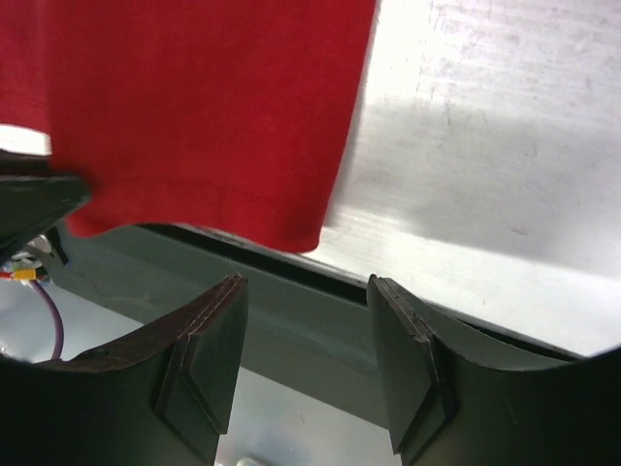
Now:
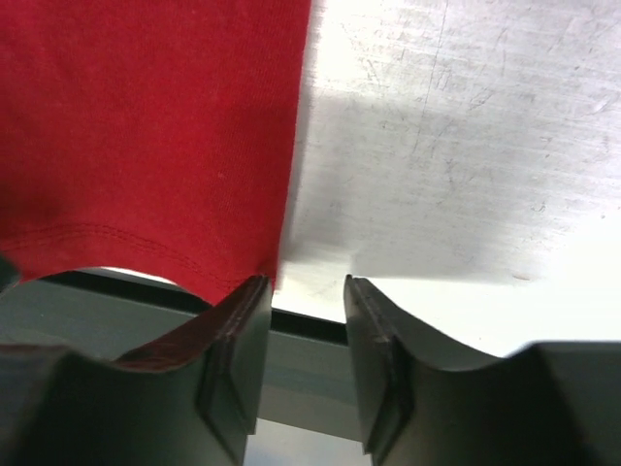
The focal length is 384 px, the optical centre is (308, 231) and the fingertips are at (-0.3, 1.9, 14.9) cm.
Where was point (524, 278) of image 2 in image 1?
[522, 232]
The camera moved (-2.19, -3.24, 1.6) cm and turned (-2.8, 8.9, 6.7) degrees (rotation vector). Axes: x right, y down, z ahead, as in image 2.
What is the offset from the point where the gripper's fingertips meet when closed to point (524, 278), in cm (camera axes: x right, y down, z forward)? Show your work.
Match in image 1: (522, 232)
Lens distortion: small
Corrected for the turn = (522, 232) rotated by (2.8, -8.9, -6.7) degrees = (448, 194)
Shift in y = 194 − 278 = -84 px
Pixels from centre = 194 − 231 = -37 px
Depth = (focal length × move down − pixels from centre × move ahead) ÷ shift = (384 × (-3.24) − (-37) × 1.6) ÷ (-84) = (-1244.16 − (-59.2)) ÷ (-84) = -1184.96 ÷ (-84) = 14.1 cm
Right of the camera = (x − centre x) × depth ÷ focal length = (524 − 308) × 14.1 ÷ 384 = 7.9 cm
Down from the camera = (y − centre y) × depth ÷ focal length = (278 − 231) × 14.1 ÷ 384 = 1.7 cm
Offset = (right, down, depth) − fingertips = (7.9, 1.7, 14.1) − (-0.3, 1.9, 14.9) = (8.2, -0.2, -0.8) cm
Would the fingertips close on that exact spot? no
